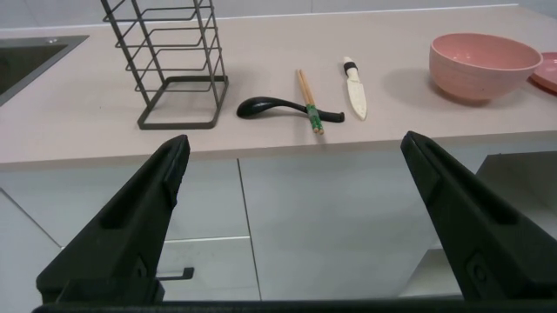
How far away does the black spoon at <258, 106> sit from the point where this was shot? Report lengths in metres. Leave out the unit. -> 0.428
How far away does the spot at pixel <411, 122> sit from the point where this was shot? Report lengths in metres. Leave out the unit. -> 0.420
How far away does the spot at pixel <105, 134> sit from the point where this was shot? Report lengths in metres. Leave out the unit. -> 0.423
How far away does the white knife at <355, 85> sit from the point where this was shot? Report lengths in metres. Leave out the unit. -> 0.487
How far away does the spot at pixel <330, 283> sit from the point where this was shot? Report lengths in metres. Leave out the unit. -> 0.712
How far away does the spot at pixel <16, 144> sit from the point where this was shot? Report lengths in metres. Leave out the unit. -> 0.416
